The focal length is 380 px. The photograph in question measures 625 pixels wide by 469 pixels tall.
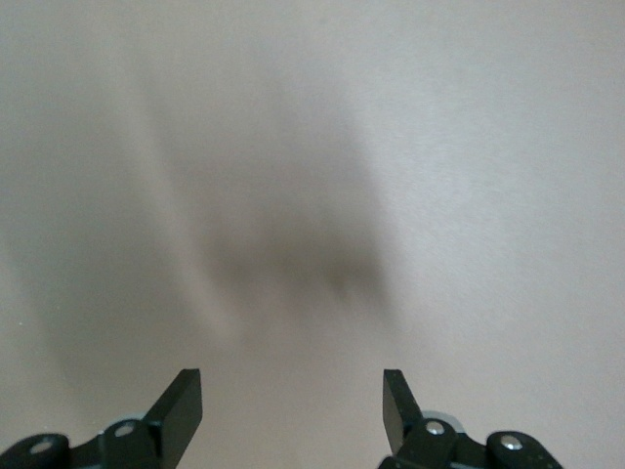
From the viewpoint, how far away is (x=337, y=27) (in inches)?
9.14

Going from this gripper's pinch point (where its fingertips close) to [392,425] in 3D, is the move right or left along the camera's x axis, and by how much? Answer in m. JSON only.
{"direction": "right", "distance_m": 0.037}

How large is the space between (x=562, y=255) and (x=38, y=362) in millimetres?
386

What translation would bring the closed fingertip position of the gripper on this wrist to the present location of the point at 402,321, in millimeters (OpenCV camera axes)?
(69, -6, 90)

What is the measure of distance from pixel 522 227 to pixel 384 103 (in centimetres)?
11.7

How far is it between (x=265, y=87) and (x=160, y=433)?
0.664 feet

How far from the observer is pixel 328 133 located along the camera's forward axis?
0.794 feet

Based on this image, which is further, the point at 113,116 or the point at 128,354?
the point at 128,354

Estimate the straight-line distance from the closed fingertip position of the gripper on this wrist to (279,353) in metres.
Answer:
0.106

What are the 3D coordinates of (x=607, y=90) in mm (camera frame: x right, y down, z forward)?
(171, -87, 219)

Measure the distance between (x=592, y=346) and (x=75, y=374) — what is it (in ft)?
1.212

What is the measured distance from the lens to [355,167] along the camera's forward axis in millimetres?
243

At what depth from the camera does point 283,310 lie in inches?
10.34

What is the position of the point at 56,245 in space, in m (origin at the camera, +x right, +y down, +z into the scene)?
(-0.192, 0.005, 0.277)

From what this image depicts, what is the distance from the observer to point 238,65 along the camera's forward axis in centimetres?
24.3

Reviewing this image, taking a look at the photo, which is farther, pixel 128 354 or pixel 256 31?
pixel 128 354

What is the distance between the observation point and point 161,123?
10.01 inches

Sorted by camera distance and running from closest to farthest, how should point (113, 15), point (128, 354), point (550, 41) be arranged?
1. point (550, 41)
2. point (113, 15)
3. point (128, 354)

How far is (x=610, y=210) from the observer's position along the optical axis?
22.8 cm

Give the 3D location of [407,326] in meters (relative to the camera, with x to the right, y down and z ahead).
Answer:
(0.062, 0.059, 0.254)

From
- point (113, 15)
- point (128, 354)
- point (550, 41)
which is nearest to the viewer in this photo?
point (550, 41)

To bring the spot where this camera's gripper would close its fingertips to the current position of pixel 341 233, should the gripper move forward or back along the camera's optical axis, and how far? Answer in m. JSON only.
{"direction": "forward", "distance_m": 0.086}

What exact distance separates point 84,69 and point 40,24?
0.041 meters

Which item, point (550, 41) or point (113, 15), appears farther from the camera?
point (113, 15)

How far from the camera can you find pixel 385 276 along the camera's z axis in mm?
251

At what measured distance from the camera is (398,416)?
11.9 cm

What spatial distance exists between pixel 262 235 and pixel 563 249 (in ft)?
0.633
